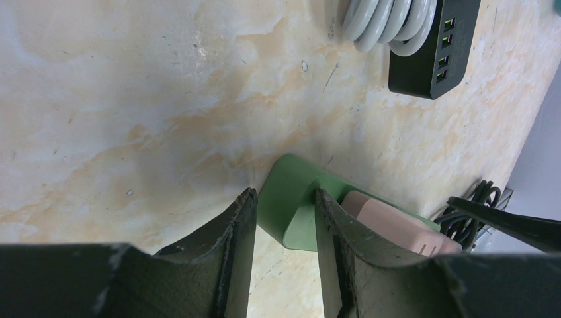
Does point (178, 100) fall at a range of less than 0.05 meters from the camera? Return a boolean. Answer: false
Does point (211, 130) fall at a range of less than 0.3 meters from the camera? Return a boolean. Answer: true
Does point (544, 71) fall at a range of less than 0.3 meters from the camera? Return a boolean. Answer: false
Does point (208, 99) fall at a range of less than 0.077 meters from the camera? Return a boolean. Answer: false
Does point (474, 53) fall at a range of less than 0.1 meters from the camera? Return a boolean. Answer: false
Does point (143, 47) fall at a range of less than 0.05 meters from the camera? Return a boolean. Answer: false
